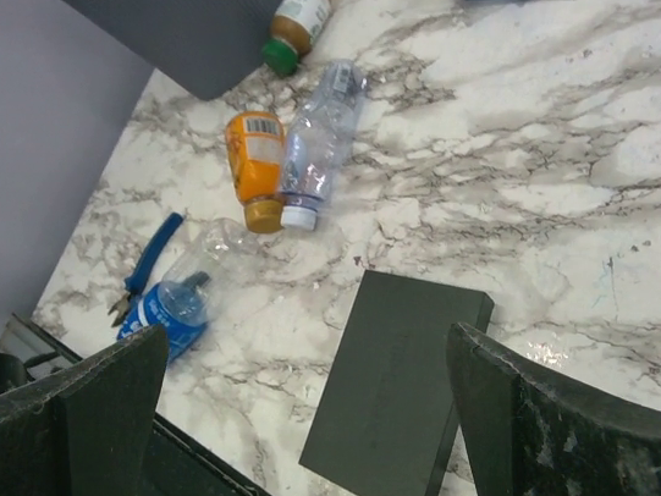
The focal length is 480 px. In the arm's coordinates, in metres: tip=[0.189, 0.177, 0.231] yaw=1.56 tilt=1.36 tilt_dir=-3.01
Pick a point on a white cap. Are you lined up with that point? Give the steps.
White cap: pixel (301, 218)
Going straight down, the gripper lands at: (491, 423)
Offset right in the image ≈ -0.134 m
Offset up in the image ≈ 0.189 m
Image right, in the arm's axes = (cos(yaw), sin(yaw)) = (cos(1.56), sin(1.56)) = (0.011, 1.000)
Image up, in the arm's axes = (-sin(yaw), cos(yaw)) = (-1.000, 0.011)
Move = offset right · image right + offset up · image up = -0.134 · (0.011, 1.000) + 0.189 · (-1.000, 0.011) = (-0.190, -0.132) m
New position = tip + move = (0.189, 0.177) + (-0.190, -0.132) = (-0.001, 0.045) m
Distance to move = √((-0.190)² + (-0.132)²) = 0.231 m
Lined up (within 0.02 m)? 0.231 ≥ 0.02, so no
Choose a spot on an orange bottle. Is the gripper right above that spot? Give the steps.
Orange bottle: pixel (254, 132)
Going straight down, the gripper lands at: (491, 423)
Offset right in the image ≈ -0.168 m
Offset up in the image ≈ 0.282 m
Image right, in the arm's axes = (cos(yaw), sin(yaw)) = (cos(1.56), sin(1.56)) = (0.011, 1.000)
Image up, in the arm's axes = (-sin(yaw), cos(yaw)) = (-1.000, 0.011)
Move = offset right · image right + offset up · image up = -0.168 · (0.011, 1.000) + 0.282 · (-1.000, 0.011) = (-0.284, -0.165) m
New position = tip + move = (0.189, 0.177) + (-0.284, -0.165) = (-0.095, 0.012) m
Distance to move = √((-0.284)² + (-0.165)²) = 0.328 m
Lined up (within 0.02 m)? 0.328 ≥ 0.02, so no
